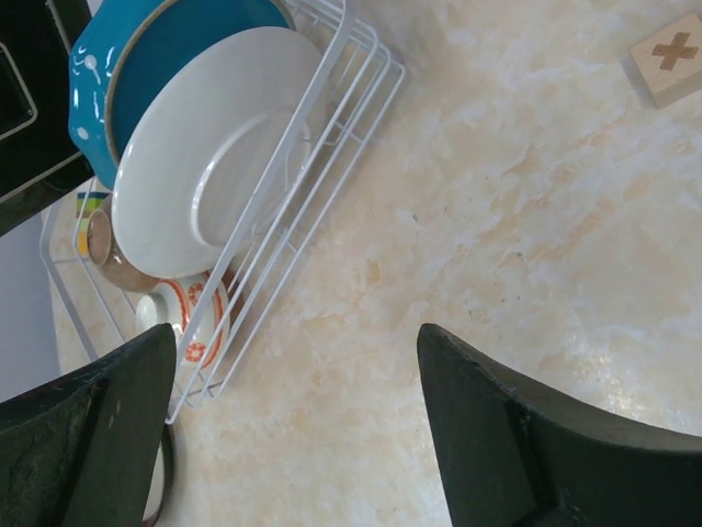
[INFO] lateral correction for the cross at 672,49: Right
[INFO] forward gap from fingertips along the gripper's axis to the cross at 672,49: 6.1 in
